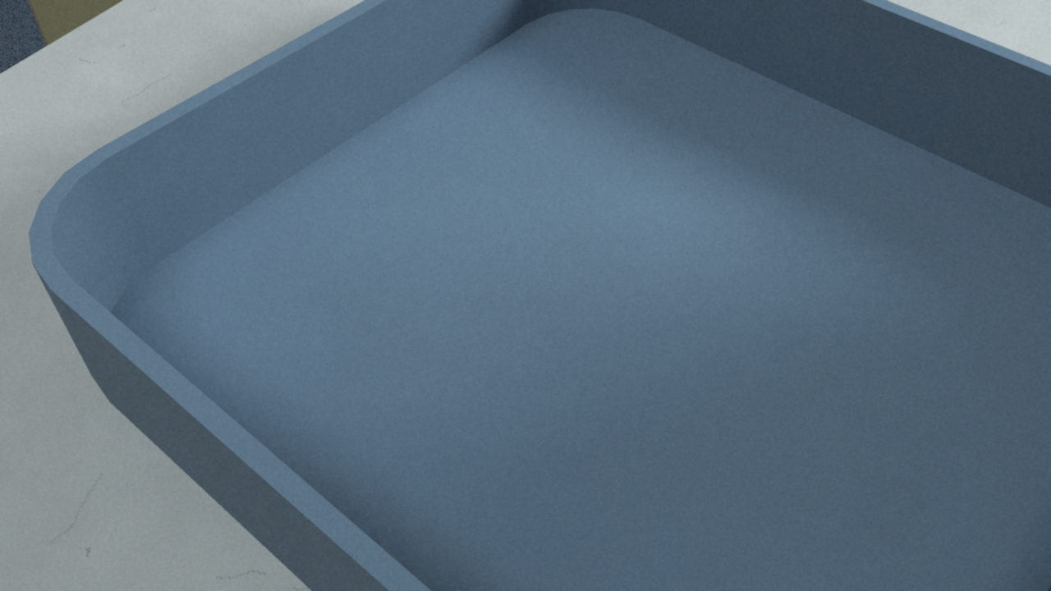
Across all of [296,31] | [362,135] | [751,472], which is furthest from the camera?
[296,31]

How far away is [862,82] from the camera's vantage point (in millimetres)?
409

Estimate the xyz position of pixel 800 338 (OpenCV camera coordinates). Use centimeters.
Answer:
(9.4, 1.5, 34.0)

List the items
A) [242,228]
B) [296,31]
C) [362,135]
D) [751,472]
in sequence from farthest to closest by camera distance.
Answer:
[296,31] → [362,135] → [242,228] → [751,472]

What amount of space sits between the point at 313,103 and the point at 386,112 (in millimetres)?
43

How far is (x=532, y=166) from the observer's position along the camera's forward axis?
15.71 inches

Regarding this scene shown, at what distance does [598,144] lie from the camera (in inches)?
16.08

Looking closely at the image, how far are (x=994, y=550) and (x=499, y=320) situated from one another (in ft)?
0.554

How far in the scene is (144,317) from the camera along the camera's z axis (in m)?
0.345

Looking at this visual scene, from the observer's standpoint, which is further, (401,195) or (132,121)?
(132,121)

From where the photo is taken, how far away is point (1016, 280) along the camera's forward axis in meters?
0.359

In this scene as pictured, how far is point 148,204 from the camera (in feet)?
1.131

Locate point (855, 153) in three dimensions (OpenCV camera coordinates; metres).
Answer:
(0.135, -0.058, 0.406)

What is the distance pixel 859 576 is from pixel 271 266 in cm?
22.3

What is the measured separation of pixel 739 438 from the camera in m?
0.313

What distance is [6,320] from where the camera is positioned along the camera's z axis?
1.139ft

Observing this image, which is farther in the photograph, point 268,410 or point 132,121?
point 132,121

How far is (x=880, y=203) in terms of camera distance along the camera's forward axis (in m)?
0.386

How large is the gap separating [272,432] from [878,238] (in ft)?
0.754

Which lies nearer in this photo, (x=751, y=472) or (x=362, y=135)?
(x=751, y=472)

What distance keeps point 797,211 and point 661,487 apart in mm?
137

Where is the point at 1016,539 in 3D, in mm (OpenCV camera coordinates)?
(143, 71, 290)

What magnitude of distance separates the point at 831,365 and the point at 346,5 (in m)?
0.292
